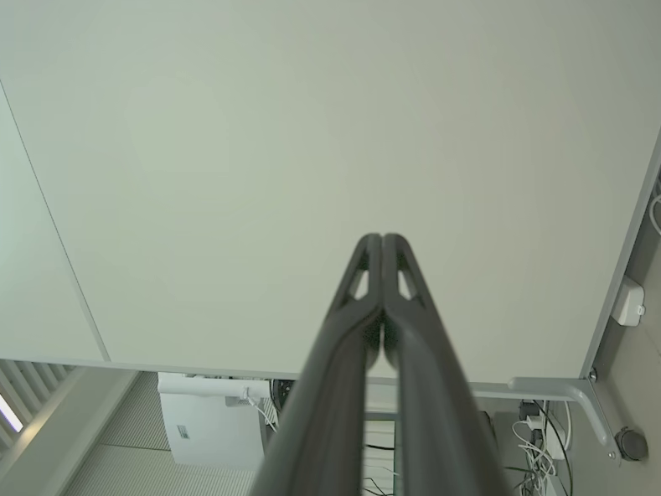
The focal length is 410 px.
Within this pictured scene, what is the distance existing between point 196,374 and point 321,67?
80.7 cm

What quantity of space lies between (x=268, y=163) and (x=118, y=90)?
26.8 centimetres

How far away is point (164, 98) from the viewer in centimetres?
70.4

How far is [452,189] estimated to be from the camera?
0.710m

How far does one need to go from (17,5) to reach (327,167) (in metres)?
0.541

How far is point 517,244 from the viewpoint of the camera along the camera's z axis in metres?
0.747

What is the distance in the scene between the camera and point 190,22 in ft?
2.075

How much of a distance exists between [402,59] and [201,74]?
1.064 ft

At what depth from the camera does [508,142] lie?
64.9cm

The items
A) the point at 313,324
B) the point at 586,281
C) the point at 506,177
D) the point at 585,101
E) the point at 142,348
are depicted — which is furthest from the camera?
the point at 142,348

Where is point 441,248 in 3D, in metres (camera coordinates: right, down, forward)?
(0.215, 0.001, 0.779)

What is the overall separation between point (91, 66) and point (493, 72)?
64.9 cm

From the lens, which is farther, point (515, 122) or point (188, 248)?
point (188, 248)

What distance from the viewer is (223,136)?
72.4 cm

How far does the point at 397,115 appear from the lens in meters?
0.656

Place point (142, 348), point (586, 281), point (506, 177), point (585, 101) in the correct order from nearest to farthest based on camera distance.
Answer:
point (585, 101) → point (506, 177) → point (586, 281) → point (142, 348)

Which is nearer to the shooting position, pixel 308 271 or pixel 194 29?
pixel 194 29

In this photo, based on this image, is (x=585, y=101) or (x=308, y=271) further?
(x=308, y=271)

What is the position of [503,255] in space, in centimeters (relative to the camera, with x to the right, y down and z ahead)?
(33.7, 1.6, 76.6)

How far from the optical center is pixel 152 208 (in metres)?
0.823

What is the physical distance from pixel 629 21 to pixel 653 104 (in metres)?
0.141

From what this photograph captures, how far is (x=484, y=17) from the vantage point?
0.558 meters

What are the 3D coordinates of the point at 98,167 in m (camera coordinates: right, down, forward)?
(-0.422, -0.148, 0.793)
